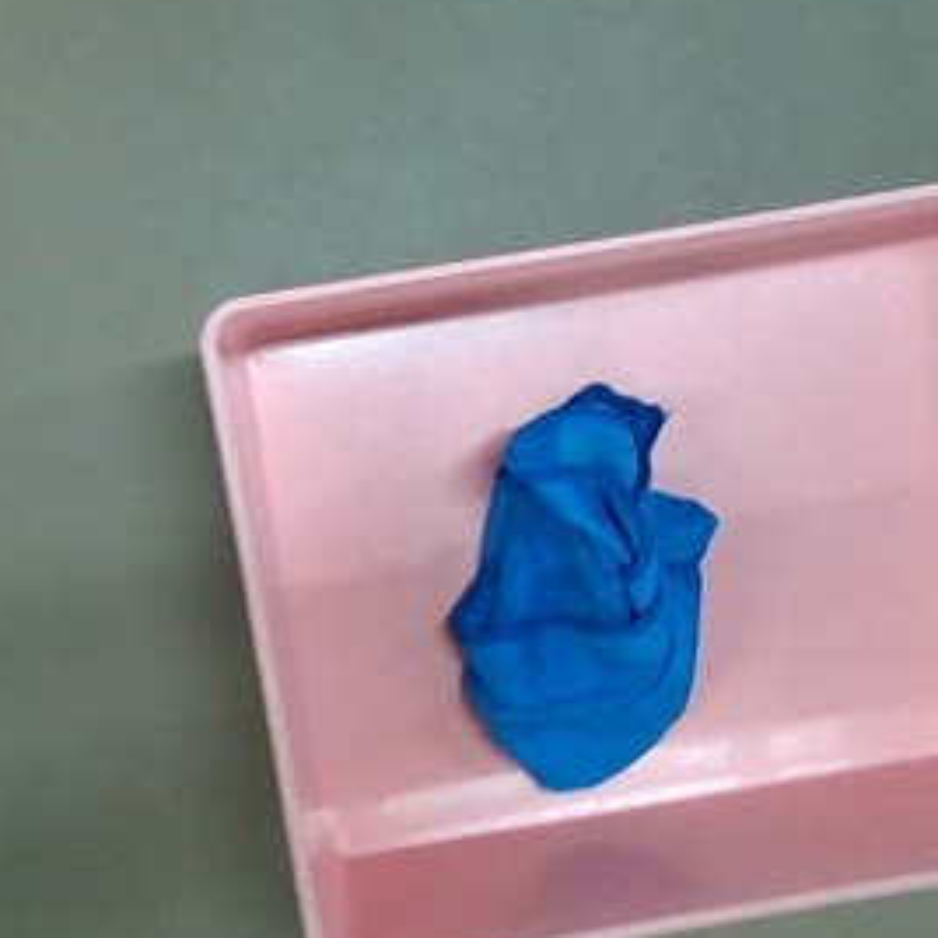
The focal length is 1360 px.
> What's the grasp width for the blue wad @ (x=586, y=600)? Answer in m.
0.090m
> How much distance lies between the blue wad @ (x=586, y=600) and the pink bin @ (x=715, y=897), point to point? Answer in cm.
12.1cm
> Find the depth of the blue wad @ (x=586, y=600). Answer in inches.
20.9in
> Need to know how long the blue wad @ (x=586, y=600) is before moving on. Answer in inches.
6.2in
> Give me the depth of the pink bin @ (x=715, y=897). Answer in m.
0.493m
